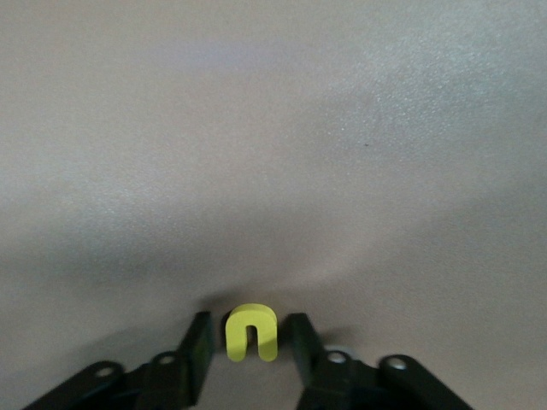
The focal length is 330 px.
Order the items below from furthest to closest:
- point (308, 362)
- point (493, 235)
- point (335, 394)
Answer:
point (493, 235)
point (308, 362)
point (335, 394)

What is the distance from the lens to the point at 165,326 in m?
0.154

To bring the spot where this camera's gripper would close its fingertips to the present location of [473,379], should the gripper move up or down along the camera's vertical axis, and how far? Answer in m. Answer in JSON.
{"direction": "down", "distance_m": 0.020}

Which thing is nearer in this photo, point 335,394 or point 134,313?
point 335,394

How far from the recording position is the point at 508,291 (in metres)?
0.145

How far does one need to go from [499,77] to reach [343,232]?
0.301ft

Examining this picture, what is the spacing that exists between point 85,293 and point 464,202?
0.579ft

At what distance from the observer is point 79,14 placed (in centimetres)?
14.1

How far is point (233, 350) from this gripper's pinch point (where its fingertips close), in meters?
0.019

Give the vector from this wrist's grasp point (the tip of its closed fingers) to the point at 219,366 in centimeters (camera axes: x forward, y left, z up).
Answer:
(-0.9, 1.6, -1.5)

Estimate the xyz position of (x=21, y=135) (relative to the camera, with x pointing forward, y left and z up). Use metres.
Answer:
(0.148, 0.114, 0.032)

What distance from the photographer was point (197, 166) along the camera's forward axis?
146 mm

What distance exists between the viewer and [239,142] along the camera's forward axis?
0.472 feet

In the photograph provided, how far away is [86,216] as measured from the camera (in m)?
0.150

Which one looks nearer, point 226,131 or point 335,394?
point 335,394

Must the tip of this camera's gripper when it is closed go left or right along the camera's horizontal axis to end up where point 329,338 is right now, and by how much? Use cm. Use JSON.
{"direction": "right", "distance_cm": 3.6}

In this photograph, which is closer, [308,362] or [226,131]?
[308,362]

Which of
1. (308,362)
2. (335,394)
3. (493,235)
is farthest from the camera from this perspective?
(493,235)

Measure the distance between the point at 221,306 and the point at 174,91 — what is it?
3.86 inches

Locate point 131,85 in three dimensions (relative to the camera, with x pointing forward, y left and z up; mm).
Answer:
(143, 63, 53)

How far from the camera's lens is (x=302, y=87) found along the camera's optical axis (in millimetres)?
140

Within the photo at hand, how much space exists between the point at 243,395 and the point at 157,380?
0.070m

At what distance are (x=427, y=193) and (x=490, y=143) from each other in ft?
0.109

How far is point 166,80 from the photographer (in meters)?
0.143

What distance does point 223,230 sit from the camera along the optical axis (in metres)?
0.148

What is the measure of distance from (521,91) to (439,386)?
4.78 inches

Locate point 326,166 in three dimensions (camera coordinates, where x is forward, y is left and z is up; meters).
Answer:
(0.143, -0.022, 0.017)
